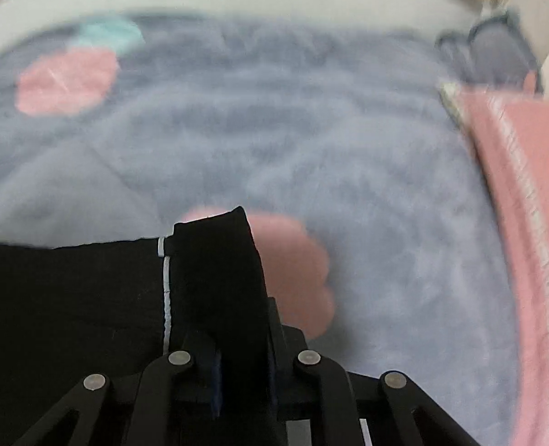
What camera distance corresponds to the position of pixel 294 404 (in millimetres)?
62

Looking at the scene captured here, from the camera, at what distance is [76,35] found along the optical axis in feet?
1.088

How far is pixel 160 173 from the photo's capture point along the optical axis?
0.253 metres

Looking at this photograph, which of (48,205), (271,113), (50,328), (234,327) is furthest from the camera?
(271,113)

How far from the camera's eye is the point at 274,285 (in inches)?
8.38

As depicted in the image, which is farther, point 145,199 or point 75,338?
point 145,199

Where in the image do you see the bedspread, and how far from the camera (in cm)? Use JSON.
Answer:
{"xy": [293, 133], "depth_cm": 28.9}

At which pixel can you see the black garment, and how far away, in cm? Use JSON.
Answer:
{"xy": [19, 294], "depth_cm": 15.7}

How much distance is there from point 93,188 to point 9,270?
0.397ft

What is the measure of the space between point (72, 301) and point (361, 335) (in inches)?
9.01

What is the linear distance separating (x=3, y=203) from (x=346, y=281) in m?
0.375

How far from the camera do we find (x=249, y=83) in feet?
1.037

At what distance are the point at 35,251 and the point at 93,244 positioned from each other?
0.068 metres

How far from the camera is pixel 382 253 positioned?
23.8cm

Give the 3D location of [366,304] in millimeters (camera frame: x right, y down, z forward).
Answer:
(77, 67, 217)

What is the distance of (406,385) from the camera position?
6.3 cm

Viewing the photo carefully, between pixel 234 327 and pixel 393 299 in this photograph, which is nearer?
pixel 234 327

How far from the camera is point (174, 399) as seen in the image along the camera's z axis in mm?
59

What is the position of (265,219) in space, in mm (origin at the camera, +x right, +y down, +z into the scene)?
(-8, -3, 240)
